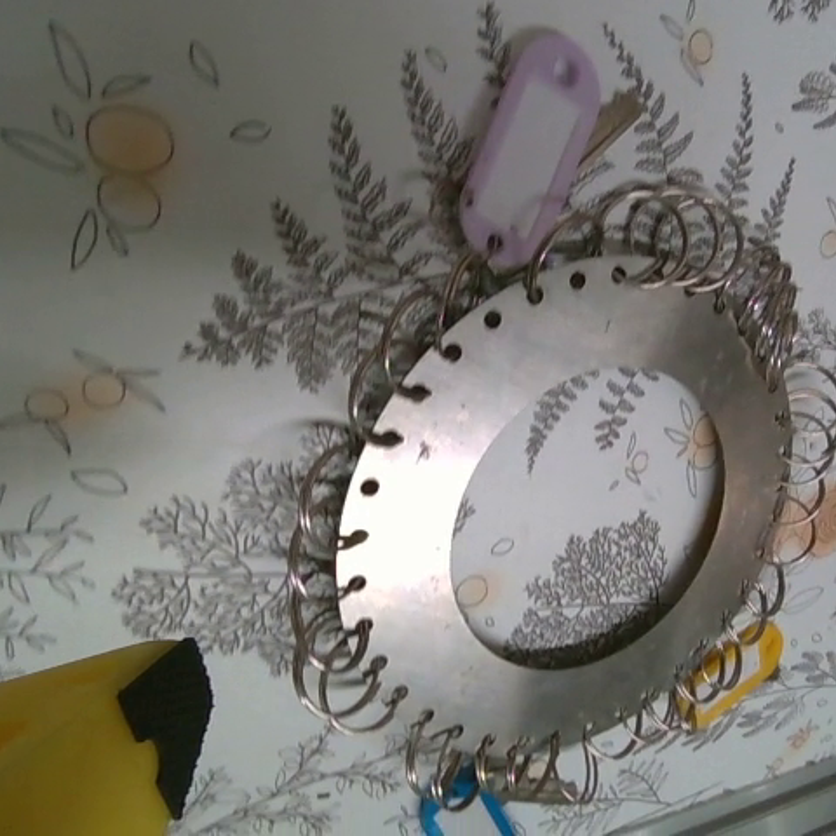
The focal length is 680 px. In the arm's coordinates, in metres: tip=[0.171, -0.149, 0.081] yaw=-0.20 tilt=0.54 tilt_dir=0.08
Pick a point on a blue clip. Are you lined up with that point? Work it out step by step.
Blue clip: pixel (464, 784)
Where the gripper would land: (373, 497)
Error right in the image ≈ 0.018 m
Error up in the image ≈ -0.094 m
Image right, in the arm's axes = (cos(yaw), sin(yaw)) = (cos(-0.20), sin(-0.20)) = (0.980, -0.199)
Image up, in the arm's axes = (-sin(yaw), cos(yaw)) = (0.199, 0.980)
Move = error right × image right + error up × image up = 0.018 × (0.980, -0.199) + (-0.094) × (0.199, 0.980) = (-0.001, -0.096) m
Target = tip + move = (0.171, -0.149) + (-0.001, -0.096) = (0.170, -0.245) m
Length of the move = √((-0.001)² + (-0.096)²) = 0.096 m
Lined up (within 0.02 m)? 0.096 ≥ 0.02, so no
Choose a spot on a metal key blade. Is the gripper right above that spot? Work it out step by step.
Metal key blade: pixel (622, 112)
Where the gripper would land: (373, 497)
Error right in the image ≈ 0.065 m
Error up in the image ≈ 0.081 m
Image right, in the arm's axes = (cos(yaw), sin(yaw)) = (cos(-0.20), sin(-0.20)) = (0.980, -0.199)
Image up, in the arm's axes = (-sin(yaw), cos(yaw)) = (0.199, 0.980)
Move = error right × image right + error up × image up = 0.065 × (0.980, -0.199) + 0.081 × (0.199, 0.980) = (0.080, 0.066) m
Target = tip + move = (0.171, -0.149) + (0.080, 0.066) = (0.251, -0.083) m
Length of the move = √(0.080² + 0.066²) = 0.104 m
Lined up (within 0.02 m)? 0.104 ≥ 0.02, so no
